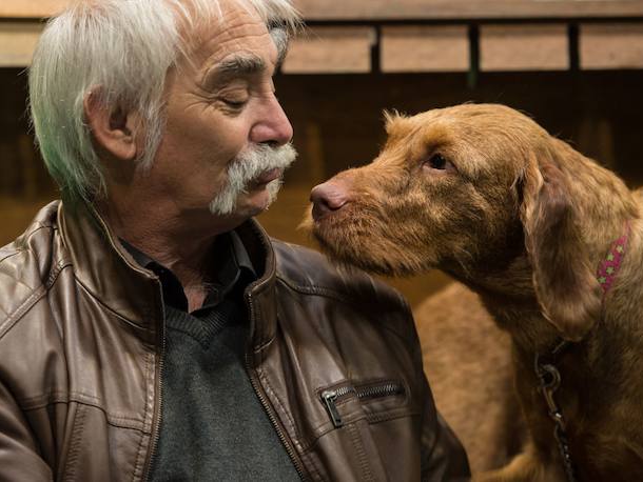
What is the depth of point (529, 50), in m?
2.607
